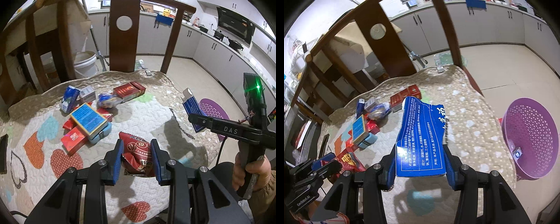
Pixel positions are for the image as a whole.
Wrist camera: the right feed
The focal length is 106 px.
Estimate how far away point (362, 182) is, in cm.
6.1
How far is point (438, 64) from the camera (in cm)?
34.6
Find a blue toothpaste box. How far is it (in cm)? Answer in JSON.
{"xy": [422, 137], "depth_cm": 11.1}
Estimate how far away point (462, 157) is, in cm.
16.9
